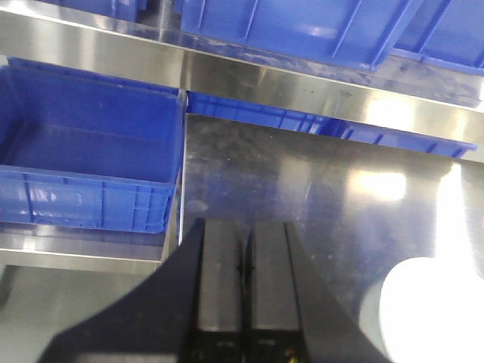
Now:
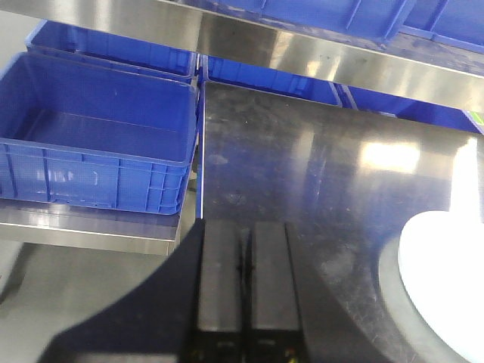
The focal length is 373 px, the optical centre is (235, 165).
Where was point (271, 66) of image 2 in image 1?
[254, 100]
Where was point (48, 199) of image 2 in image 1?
[32, 219]
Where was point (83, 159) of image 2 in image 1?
[66, 182]
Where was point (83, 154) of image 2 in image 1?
[65, 178]
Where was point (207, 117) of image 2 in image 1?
[188, 156]
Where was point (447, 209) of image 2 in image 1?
[430, 250]
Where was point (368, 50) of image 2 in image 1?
[353, 84]
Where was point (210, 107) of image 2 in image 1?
[191, 144]
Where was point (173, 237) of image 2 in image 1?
[159, 258]
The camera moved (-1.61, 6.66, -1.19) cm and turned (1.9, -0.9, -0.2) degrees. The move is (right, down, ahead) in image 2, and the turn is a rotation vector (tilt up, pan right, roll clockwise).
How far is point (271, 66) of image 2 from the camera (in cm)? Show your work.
Same point in image 1: (254, 100)
Lens distortion: small
Without the rotation = (254, 100) rotated by (-1.9, 0.9, 0.2) degrees = (260, 113)
Disparity in y = 113 − 66 = 47 px
Pixels from centre = 113 − 165 = -52 px
Depth = (focal length × move down − pixels from centre × move ahead) ÷ disparity = (373 × 6.66 − (-52) × (-1.19)) ÷ 47 = (2484.18 − 61.88) ÷ 47 = 2422.3 ÷ 47 = 51.5 cm
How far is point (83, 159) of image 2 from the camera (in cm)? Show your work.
Same point in image 1: (66, 182)
Lens distortion: small
Without the rotation = (66, 182) rotated by (-1.9, 0.9, 0.2) degrees = (73, 194)
Disparity in y = 194 − 159 = 35 px
Pixels from centre = 194 − 165 = 29 px
Depth = (focal length × move down − pixels from centre × move ahead) ÷ disparity = (373 × 6.66 − 29 × (-1.19)) ÷ 35 = (2484.18 − (-34.51)) ÷ 35 = 2518.69 ÷ 35 = 72.0 cm
